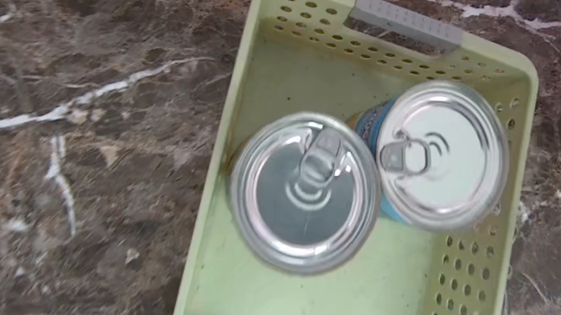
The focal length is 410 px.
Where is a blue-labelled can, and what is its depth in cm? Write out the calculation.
Position in the image: (433, 134)
Edge pixels: (412, 87), (464, 227)
Size in pixels = sqrt((464 - 412)**2 + (227 - 87)**2) = 149 px
Physical size ~ 8.6 cm
Distance = focal length * physical size / size in pixels = 410 * 8.6 / 149 = 23.7 cm
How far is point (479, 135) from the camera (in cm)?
25.4
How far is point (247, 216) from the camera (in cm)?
21.7
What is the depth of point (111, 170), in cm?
31.5
